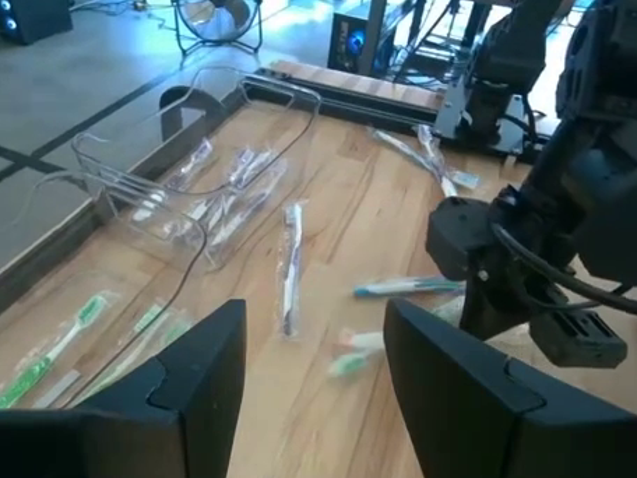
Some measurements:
the surface at (x=145, y=112) distance from lens (feet) ... 8.4
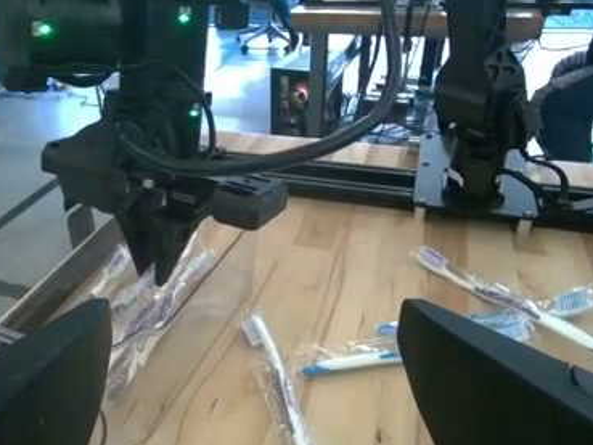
the surface at (x=327, y=357) distance from lens (feet) ... 1.4
